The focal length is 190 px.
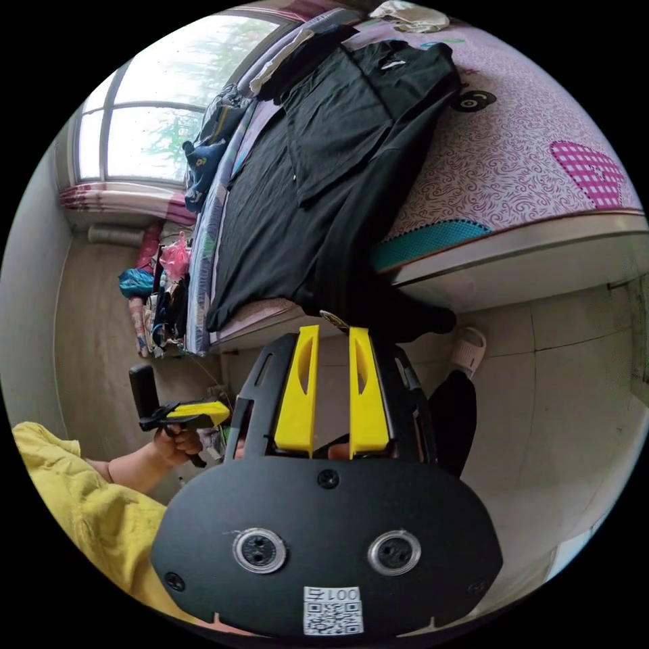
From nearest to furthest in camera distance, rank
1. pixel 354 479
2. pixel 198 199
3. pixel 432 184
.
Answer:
pixel 354 479 < pixel 432 184 < pixel 198 199

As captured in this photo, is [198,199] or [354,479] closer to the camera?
[354,479]

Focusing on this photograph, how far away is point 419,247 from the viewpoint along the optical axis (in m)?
0.14

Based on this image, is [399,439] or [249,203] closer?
[399,439]

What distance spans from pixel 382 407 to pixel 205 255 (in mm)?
900

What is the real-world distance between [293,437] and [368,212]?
0.16m

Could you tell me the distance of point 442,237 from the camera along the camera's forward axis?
123mm

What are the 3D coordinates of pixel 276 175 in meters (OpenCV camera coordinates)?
(-0.111, -0.348, 0.336)

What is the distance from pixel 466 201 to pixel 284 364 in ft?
0.58

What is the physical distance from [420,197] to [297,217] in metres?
0.19

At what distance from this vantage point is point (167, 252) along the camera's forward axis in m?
1.20

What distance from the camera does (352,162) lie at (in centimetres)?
17.9

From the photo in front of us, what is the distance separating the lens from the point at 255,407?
7.0 cm

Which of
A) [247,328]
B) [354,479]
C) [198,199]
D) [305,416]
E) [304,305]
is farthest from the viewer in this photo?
[198,199]

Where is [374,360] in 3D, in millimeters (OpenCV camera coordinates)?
(24, 14, 90)

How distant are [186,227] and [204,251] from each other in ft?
6.65

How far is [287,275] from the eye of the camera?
247mm

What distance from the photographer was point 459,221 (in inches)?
4.37

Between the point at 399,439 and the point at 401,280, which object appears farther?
the point at 401,280

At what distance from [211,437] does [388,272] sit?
2047mm

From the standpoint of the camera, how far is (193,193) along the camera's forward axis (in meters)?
0.95

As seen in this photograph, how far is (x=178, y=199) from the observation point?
1.61 m

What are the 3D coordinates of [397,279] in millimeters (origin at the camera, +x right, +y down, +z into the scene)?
(64, -46, 160)
